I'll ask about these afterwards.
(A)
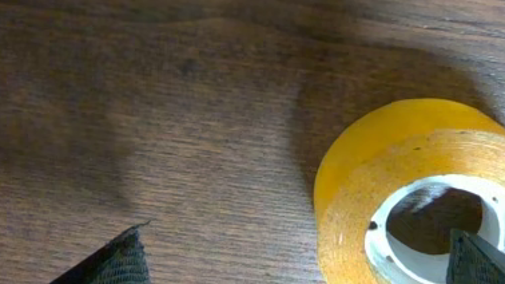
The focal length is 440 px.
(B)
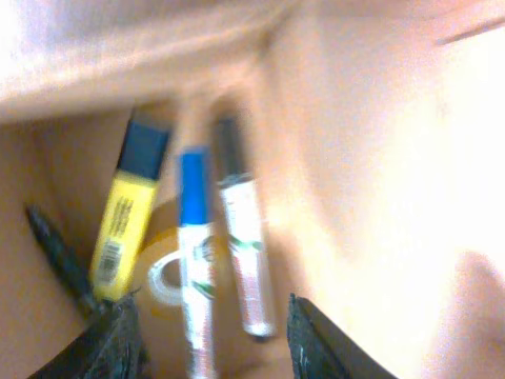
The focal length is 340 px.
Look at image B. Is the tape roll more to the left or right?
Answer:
left
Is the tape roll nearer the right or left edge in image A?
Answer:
right
